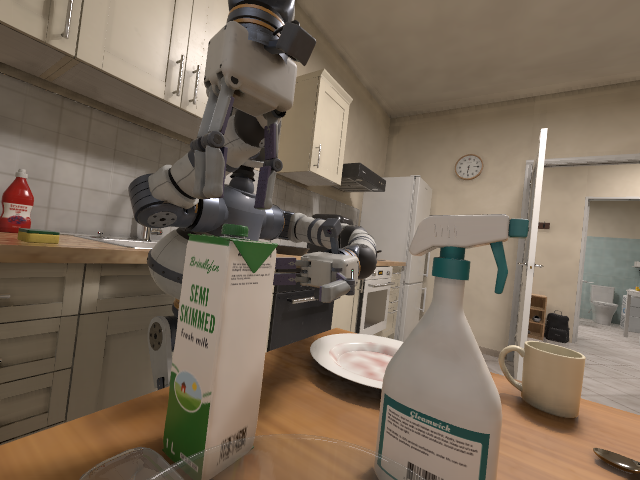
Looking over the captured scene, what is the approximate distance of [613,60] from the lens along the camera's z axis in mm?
2489

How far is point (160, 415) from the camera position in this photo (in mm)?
349

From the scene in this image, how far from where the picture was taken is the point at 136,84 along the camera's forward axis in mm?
1083

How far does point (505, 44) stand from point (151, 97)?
280.3cm

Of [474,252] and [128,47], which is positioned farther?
[474,252]

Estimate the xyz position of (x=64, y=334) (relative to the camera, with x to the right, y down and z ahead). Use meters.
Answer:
(-0.678, 0.251, 0.767)

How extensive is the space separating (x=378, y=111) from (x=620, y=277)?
22.714ft

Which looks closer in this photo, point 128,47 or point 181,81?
point 128,47

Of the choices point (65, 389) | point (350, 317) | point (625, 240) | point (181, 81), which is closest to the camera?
point (65, 389)

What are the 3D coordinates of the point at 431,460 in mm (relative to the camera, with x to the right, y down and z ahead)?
(97, 191, 251)

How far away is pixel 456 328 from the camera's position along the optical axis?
0.26m

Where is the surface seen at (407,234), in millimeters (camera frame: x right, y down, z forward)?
(948, -60, 3134)

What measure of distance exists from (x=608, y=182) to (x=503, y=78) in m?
2.65

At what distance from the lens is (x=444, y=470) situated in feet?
0.81

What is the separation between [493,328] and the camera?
10.396ft

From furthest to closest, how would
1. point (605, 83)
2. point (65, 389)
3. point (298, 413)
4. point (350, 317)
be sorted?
point (605, 83)
point (350, 317)
point (65, 389)
point (298, 413)

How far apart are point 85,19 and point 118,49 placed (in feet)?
0.35

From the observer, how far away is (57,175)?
45.73 inches

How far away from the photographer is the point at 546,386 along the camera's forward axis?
460mm

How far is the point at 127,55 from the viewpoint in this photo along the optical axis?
105.8 centimetres

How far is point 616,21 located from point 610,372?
3257 millimetres

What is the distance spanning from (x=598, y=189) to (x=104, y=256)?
5.70 metres
